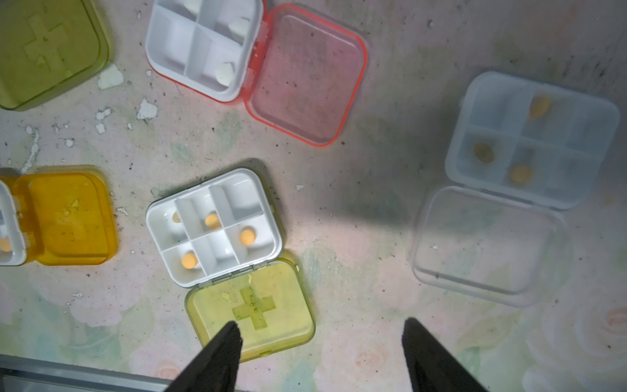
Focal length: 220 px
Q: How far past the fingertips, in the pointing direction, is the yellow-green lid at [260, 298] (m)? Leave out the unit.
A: 0.071
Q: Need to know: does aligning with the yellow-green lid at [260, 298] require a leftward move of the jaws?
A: yes
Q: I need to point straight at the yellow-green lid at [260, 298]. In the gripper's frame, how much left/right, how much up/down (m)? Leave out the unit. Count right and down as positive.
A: [-0.049, 0.064]
